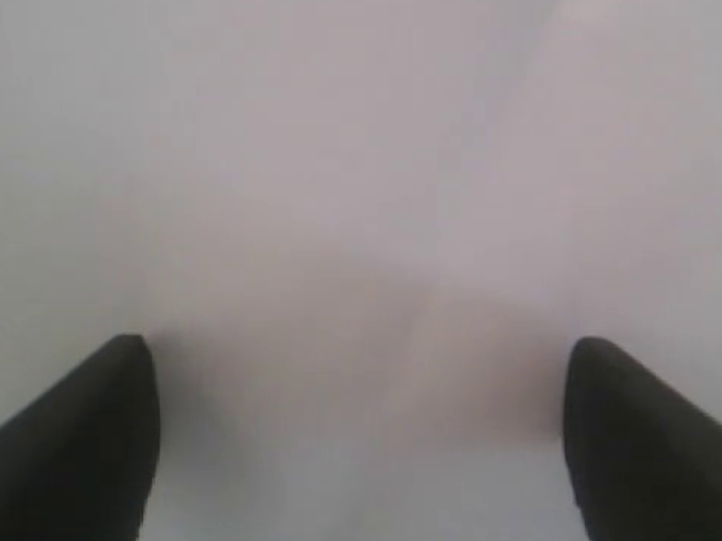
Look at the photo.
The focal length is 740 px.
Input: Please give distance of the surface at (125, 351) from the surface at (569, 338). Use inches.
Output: ~2.8 inches
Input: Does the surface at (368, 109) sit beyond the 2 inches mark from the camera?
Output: yes
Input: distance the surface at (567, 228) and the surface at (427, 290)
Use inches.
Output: ~1.0 inches
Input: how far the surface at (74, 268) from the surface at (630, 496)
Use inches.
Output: ~3.5 inches
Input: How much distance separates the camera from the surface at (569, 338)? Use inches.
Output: ~5.0 inches
